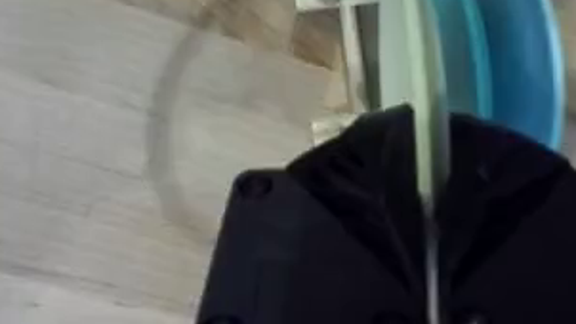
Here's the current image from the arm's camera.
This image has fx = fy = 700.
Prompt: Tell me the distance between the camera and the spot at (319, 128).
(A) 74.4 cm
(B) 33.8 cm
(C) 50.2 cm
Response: (B) 33.8 cm

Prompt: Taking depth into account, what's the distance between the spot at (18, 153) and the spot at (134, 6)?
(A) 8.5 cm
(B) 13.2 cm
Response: (A) 8.5 cm

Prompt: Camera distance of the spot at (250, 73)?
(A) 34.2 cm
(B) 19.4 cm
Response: (A) 34.2 cm

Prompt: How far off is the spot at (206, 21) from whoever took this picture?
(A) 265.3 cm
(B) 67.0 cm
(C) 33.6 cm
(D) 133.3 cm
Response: (C) 33.6 cm

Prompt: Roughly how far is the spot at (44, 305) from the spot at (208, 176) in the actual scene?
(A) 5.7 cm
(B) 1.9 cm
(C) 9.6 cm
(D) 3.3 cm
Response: (C) 9.6 cm

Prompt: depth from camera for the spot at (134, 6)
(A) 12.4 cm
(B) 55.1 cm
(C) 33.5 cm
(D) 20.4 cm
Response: (C) 33.5 cm

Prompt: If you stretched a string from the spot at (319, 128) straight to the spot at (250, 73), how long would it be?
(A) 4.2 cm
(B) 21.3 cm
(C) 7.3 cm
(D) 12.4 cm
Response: (A) 4.2 cm

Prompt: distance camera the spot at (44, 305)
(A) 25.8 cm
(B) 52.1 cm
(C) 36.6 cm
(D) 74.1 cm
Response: (C) 36.6 cm

